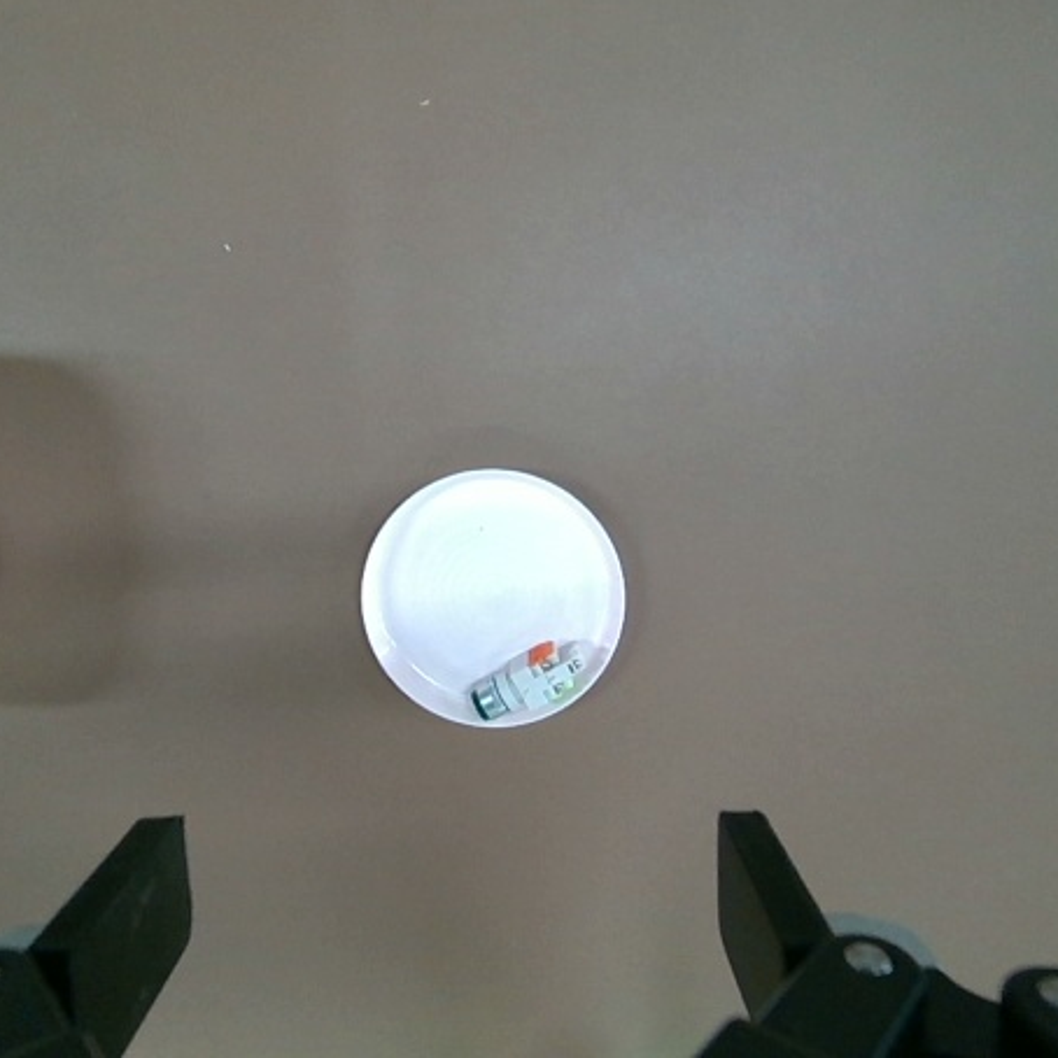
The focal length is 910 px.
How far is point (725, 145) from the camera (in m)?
0.60
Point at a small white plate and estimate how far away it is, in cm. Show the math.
Position in the image: (490, 567)
Edges: (362, 597), (623, 597)
Span in pixels = 623 - 362 = 261 px
True span ≈ 18.4 cm
Depth = focal length · true span / span in pixels = 910 · 18.4 / 261 = 64.2 cm
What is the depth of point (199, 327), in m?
0.63
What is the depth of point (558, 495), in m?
0.63
